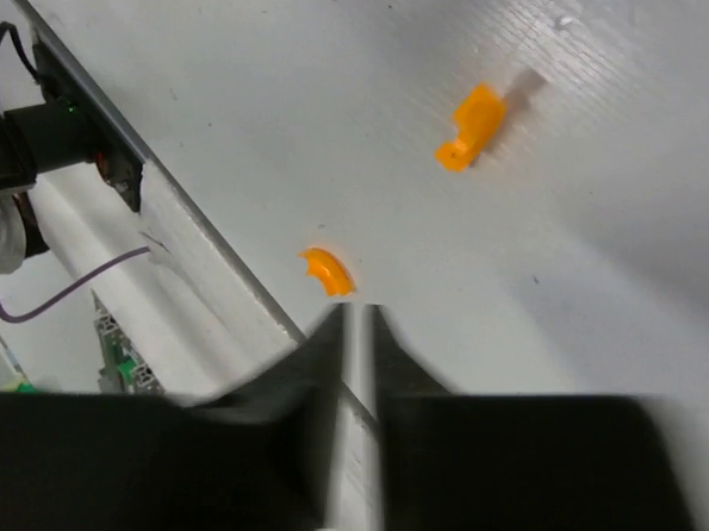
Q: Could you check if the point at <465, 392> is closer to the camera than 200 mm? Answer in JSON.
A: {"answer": false}
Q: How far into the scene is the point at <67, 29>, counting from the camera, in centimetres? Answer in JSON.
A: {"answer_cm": 43.9}
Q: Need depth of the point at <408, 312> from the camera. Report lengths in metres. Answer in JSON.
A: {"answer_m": 0.265}
